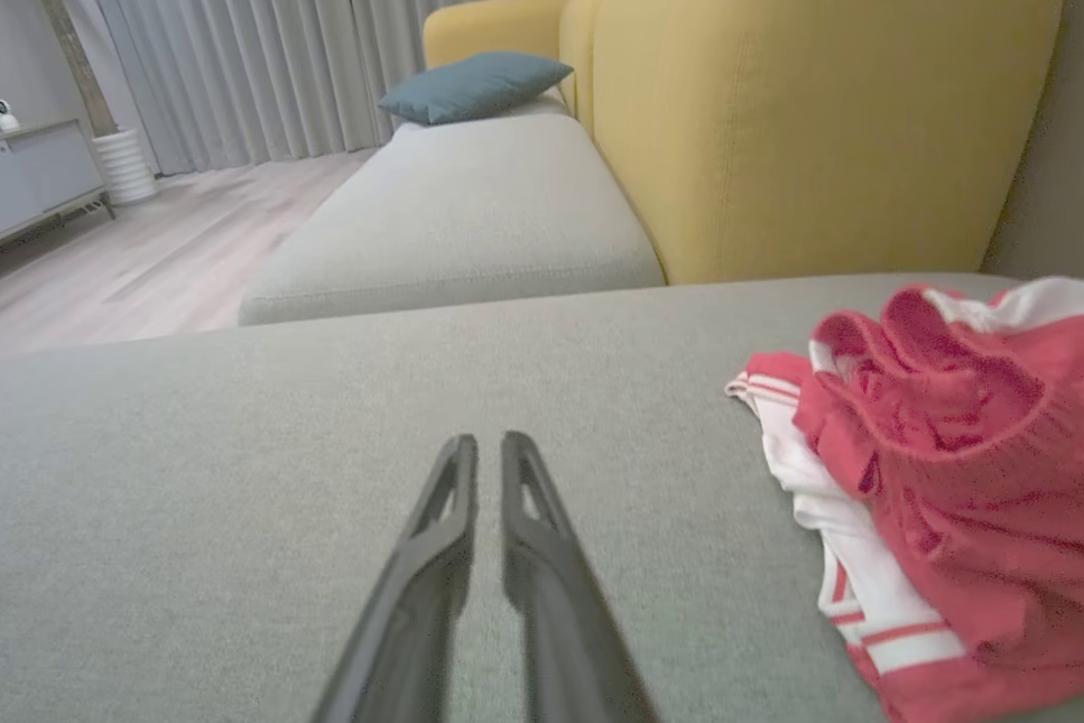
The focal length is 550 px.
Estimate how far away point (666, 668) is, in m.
0.208
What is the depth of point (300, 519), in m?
0.288
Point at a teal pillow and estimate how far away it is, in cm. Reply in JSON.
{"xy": [463, 91], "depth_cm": 157.0}
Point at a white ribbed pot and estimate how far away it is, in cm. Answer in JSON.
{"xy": [119, 150], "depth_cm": 294.4}
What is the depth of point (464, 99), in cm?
155.7
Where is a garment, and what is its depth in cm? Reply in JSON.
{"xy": [1041, 567], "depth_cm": 17.3}
